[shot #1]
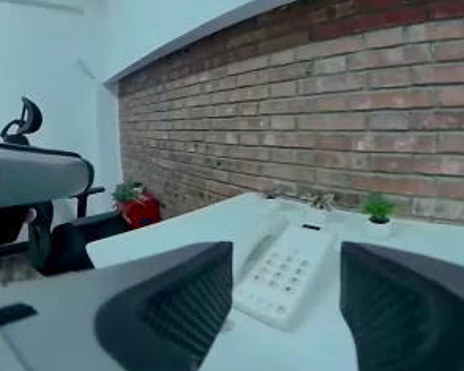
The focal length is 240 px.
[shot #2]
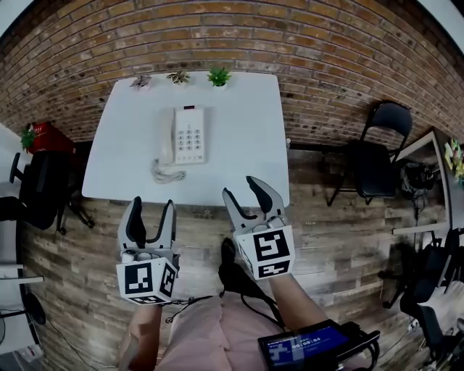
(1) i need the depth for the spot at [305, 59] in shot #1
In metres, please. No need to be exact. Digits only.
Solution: 0.66
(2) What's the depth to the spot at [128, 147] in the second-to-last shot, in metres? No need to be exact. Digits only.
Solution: 1.97
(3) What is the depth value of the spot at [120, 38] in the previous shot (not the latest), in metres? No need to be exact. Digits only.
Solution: 1.50
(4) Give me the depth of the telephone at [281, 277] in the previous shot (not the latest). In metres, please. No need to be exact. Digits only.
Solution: 0.38
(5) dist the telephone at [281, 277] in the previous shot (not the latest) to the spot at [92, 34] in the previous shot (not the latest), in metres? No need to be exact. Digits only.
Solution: 2.51
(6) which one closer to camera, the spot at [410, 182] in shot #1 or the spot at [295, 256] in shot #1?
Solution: spot at [295, 256] in shot #1
